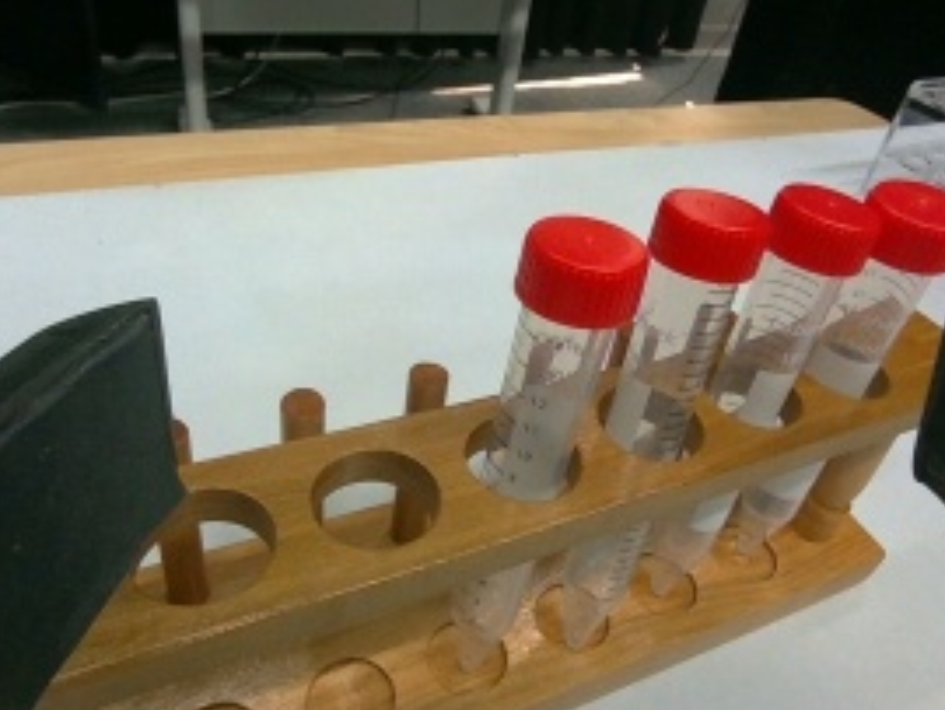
The red screw cap at x=705, y=239 would vanish from the frame earliest under a pan in which direction, left or right?
Answer: Left.
To centre the red screw cap at x=705, y=239 in a zoomed-in view, which direction should the image itself be dragged, left or right?
Answer: Left.
Would the part of the wooden rack at x=299, y=631 be in the half of this photo touching the neighbouring image if the neighbour went on the right?
Answer: No.
